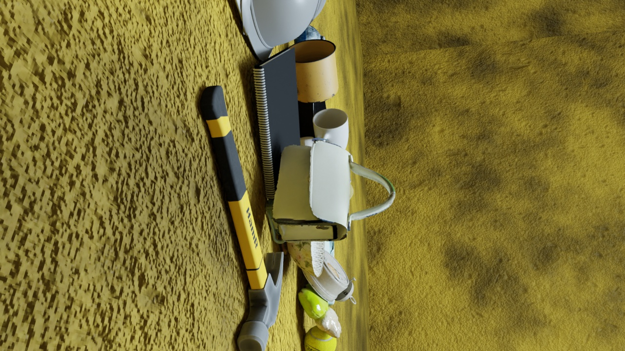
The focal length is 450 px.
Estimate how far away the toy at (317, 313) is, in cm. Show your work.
Endpoints: (300, 290), (340, 335)
True size ~ 11.8 cm
Size in the image = sqrt((340 - 300)**2 + (335 - 290)**2) = 60 px
Distance = focal length * true size / size in the image = 450 * 11.8 / 60 = 88.5 cm
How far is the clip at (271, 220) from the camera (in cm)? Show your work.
Endpoints: (267, 199), (279, 244)
True size ~ 7.4 cm
Size in the image = sqrt((279 - 267)**2 + (244 - 199)**2) = 47 px
Distance = focal length * true size / size in the image = 450 * 7.4 / 47 = 70.9 cm
